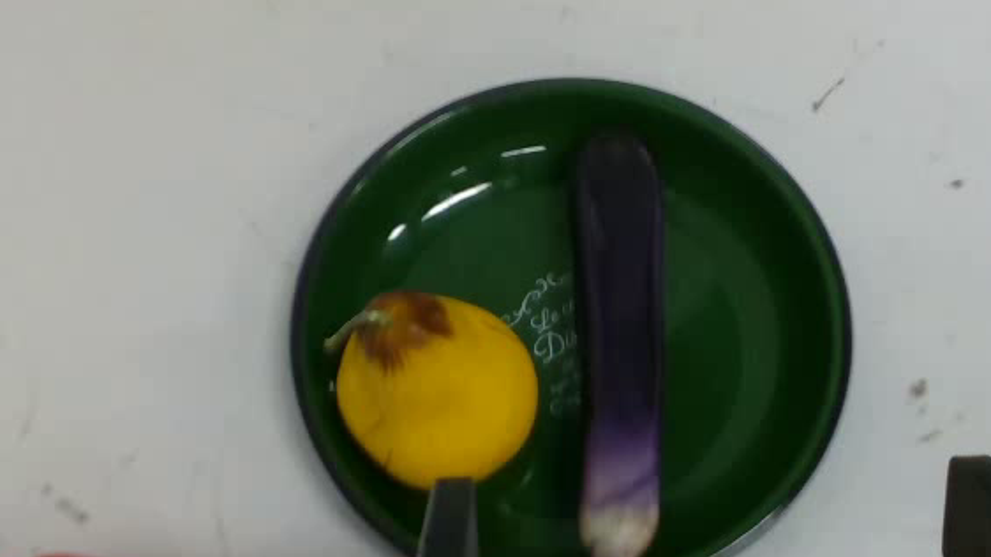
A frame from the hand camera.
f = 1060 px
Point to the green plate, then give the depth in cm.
<764, 341>, 44.2 cm

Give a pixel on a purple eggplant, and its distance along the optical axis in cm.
<619, 362>, 40.9 cm

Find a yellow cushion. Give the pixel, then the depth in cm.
I can't answer that: there isn't a yellow cushion in the photo.

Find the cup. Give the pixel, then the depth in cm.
No cup in view, so I can't say.

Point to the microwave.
I can't tell, because I don't see any microwave.

